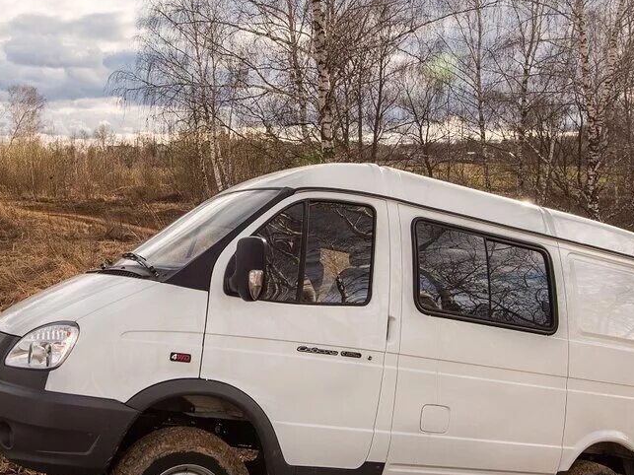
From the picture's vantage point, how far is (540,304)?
511 centimetres

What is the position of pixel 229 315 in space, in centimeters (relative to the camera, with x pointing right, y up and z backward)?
(-49, -44, -389)

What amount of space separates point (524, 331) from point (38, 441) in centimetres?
320

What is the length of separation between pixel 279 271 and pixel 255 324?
356mm

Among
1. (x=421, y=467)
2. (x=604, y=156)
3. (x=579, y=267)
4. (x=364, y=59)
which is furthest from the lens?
(x=604, y=156)

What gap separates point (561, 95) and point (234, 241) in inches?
661

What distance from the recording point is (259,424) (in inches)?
155

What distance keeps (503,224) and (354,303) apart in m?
1.36

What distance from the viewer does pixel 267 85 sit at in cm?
1061

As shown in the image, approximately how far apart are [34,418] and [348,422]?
1.81m

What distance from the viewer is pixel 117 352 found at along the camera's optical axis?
3.63 meters

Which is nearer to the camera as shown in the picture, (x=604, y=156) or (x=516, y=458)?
(x=516, y=458)

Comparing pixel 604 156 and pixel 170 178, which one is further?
pixel 170 178

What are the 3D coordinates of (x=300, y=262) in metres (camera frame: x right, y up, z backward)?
(-0.11, -0.15, -4.16)

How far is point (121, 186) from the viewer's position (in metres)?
35.7

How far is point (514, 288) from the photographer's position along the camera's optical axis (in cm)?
500

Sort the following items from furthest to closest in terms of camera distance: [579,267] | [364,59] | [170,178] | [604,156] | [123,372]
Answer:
[170,178] > [604,156] > [364,59] > [579,267] > [123,372]

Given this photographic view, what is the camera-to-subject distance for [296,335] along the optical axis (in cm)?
405

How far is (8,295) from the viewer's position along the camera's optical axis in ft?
33.1

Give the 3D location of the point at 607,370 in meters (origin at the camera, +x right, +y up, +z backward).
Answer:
(2.03, -0.94, -5.33)

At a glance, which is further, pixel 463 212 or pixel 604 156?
pixel 604 156

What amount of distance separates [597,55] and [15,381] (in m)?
18.5

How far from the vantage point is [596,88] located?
50.7ft
